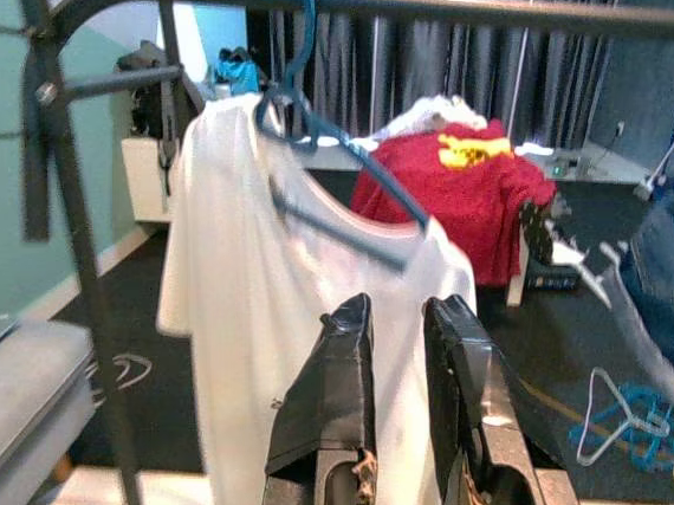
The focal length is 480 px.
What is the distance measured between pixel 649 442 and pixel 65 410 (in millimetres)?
1315

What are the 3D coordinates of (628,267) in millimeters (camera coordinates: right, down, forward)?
(320, 17, 511)

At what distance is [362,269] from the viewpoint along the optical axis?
34.7 cm

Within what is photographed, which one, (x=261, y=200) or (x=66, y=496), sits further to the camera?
(x=66, y=496)

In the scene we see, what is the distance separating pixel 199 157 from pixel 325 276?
0.157 meters

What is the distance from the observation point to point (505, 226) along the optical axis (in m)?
1.391

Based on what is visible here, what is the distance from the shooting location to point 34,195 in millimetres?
363

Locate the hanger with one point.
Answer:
(376, 173)

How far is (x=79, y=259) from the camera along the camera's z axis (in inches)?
15.97

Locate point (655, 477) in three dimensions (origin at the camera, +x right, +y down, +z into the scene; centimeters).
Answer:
(72.0, 50.7, 104.7)

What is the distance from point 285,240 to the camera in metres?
0.363

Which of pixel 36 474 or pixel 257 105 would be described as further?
pixel 36 474

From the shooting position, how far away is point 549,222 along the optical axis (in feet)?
4.896

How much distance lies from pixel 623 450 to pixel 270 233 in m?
1.157

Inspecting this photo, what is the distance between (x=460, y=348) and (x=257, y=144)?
1.014 ft

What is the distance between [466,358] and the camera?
78mm

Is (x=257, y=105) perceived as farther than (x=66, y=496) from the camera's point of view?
No

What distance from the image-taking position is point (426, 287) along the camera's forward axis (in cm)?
32.2
